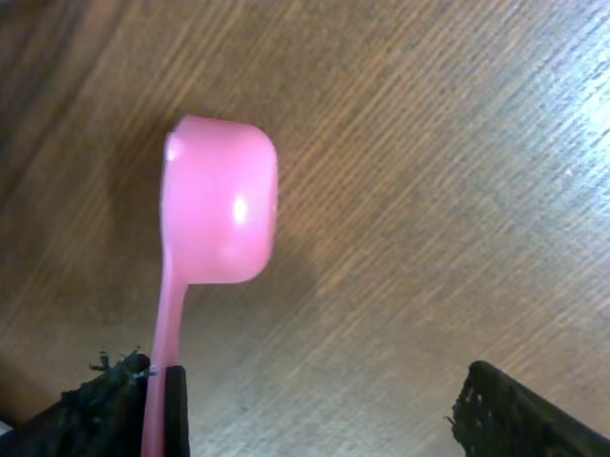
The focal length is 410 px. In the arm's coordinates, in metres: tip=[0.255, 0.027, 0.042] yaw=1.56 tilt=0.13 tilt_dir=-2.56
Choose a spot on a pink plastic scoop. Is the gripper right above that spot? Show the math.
Pink plastic scoop: at (219, 192)
Going straight down, the gripper lands at: (324, 278)
Error right in the image ≈ -0.028 m
Error up in the image ≈ 0.037 m
Image right, in the arm's axes = (cos(yaw), sin(yaw)) = (cos(1.56), sin(1.56)) = (0.011, 1.000)
Image up, in the arm's axes = (-sin(yaw), cos(yaw)) = (-1.000, 0.011)
Move = error right · image right + error up · image up = -0.028 · (0.011, 1.000) + 0.037 · (-1.000, 0.011) = (-0.037, -0.028) m
New position = tip + move = (0.255, 0.027) + (-0.037, -0.028) = (0.218, -0.001) m
Distance to move = √((-0.037)² + (-0.028)²) = 0.046 m
Lined up (within 0.02 m)? 0.046 ≥ 0.02, so no
